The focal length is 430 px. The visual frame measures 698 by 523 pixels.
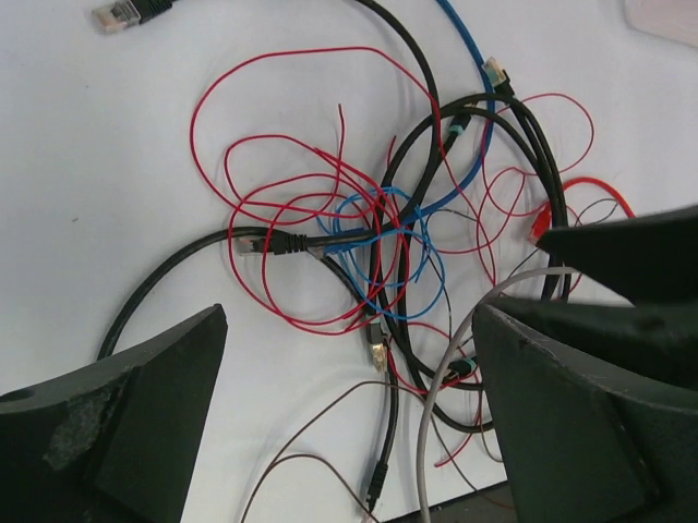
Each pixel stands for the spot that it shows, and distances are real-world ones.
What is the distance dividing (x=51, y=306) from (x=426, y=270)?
0.824 ft

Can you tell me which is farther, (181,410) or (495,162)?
(495,162)

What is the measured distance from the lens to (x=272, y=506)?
0.28 metres

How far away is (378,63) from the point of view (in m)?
0.33

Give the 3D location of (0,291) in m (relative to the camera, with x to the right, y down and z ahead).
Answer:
(-0.175, 0.013, 0.210)

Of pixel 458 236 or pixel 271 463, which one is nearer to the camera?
pixel 271 463

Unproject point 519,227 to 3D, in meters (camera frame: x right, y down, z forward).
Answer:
(0.158, -0.035, 0.401)

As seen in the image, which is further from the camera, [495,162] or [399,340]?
[495,162]

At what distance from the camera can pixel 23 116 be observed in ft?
0.71

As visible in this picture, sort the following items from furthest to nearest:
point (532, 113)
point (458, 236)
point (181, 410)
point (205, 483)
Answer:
point (532, 113) → point (458, 236) → point (205, 483) → point (181, 410)

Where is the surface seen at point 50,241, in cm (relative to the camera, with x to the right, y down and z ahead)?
(-15.8, -1.2, 22.1)

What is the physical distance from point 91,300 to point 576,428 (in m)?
0.24

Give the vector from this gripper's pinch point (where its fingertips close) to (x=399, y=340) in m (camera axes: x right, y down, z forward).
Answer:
(0.036, 0.038, 0.164)

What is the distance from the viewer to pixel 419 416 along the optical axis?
1.107ft

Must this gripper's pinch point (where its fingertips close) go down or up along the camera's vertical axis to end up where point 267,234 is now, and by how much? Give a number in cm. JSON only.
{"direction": "up", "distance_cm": 3.6}

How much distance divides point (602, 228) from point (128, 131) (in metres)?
0.27

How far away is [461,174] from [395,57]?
4.34 inches

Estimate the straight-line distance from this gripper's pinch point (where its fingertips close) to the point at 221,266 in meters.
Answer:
0.14

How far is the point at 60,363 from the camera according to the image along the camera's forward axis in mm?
221

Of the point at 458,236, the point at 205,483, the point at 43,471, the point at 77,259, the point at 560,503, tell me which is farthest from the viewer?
the point at 458,236

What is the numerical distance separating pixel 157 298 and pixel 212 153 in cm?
9.4

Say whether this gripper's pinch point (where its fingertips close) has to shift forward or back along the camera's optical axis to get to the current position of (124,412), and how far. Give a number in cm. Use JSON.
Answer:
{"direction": "back", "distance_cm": 6.6}

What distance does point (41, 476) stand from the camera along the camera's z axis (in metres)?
0.06

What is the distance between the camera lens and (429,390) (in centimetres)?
31.1

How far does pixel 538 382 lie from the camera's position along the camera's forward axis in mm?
98

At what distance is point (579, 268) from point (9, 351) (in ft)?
1.02

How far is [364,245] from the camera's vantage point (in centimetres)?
31.1
